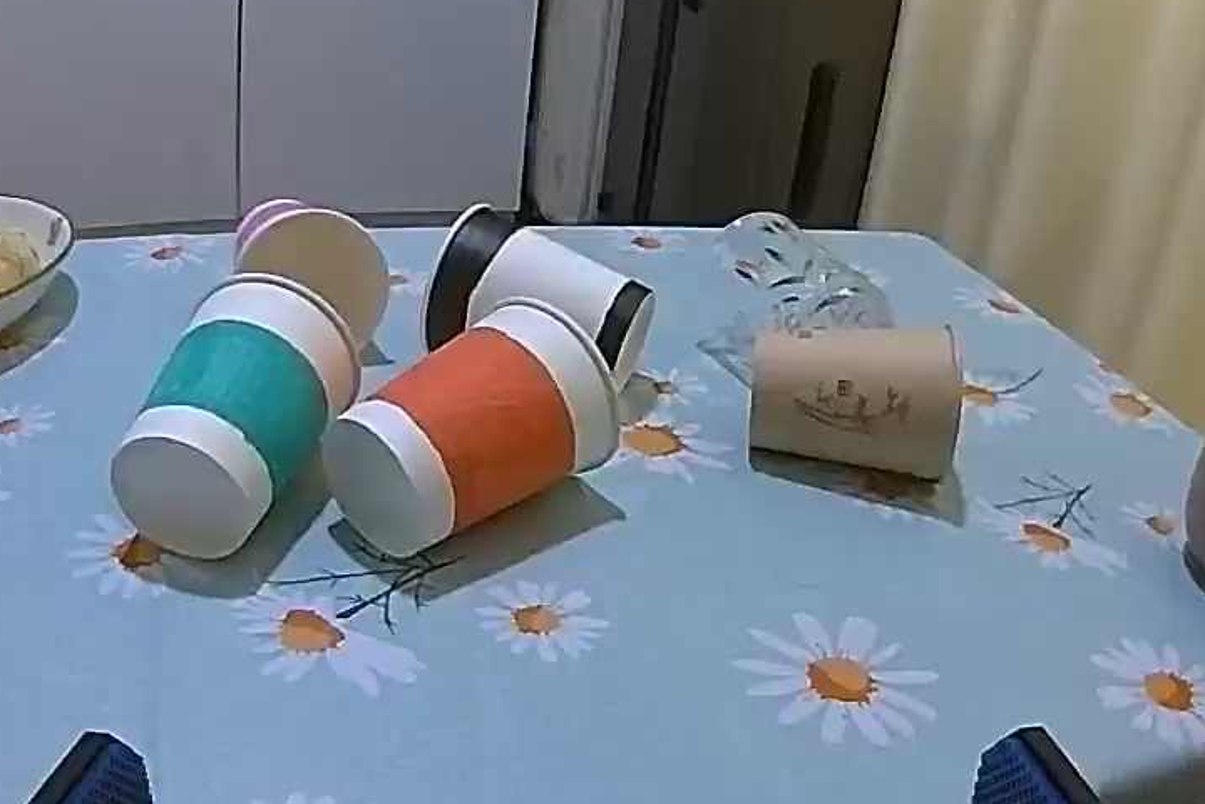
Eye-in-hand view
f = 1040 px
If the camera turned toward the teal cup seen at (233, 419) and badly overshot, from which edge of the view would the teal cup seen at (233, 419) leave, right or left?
right

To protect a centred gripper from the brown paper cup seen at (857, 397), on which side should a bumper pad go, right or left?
right

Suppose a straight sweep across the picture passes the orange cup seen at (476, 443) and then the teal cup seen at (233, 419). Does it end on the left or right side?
left

